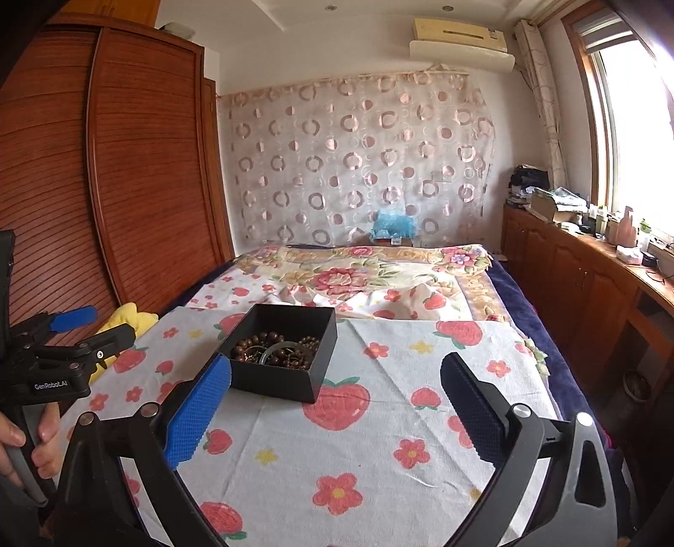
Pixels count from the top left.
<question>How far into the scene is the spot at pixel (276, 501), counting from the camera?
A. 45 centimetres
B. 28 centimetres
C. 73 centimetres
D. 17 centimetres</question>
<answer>D</answer>
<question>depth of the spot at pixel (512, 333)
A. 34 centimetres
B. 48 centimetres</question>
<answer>A</answer>
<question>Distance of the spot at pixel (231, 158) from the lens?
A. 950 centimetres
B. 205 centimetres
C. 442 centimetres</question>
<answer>B</answer>
